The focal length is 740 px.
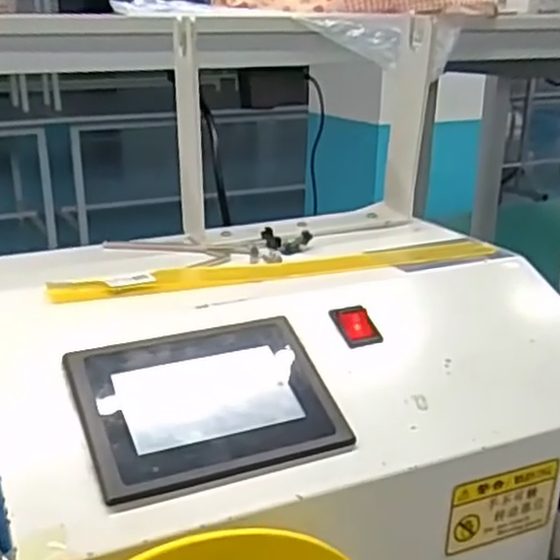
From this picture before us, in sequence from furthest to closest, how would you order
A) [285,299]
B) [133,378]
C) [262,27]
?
[262,27], [285,299], [133,378]

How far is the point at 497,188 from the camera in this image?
1.385m

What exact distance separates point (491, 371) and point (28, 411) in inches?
11.15

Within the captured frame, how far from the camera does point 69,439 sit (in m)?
0.373

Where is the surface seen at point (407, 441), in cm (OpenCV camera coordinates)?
(7.1, 9.0, 41.5)

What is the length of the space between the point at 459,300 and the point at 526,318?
4.7cm

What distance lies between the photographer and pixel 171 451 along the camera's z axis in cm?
37.2

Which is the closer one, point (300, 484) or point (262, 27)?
point (300, 484)

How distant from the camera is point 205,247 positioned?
58.7cm

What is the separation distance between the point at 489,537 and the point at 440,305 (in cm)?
15.5

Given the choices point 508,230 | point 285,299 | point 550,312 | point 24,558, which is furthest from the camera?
point 508,230

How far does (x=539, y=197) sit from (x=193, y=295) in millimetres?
1019

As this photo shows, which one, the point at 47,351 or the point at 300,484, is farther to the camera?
the point at 47,351

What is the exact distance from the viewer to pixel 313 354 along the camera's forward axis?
17.68 inches

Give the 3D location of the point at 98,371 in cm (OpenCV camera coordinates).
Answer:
(-10.0, 5.0, 40.3)

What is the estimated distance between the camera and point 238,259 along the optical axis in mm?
563

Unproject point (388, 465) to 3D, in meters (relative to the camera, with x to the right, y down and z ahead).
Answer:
(0.059, 0.101, 0.401)

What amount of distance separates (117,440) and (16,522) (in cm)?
6.3

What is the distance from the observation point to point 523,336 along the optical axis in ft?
1.663

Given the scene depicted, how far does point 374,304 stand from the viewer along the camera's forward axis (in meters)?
0.496

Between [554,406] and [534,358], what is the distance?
0.043 metres

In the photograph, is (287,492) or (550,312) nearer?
(287,492)

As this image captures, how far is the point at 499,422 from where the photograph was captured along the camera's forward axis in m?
0.439
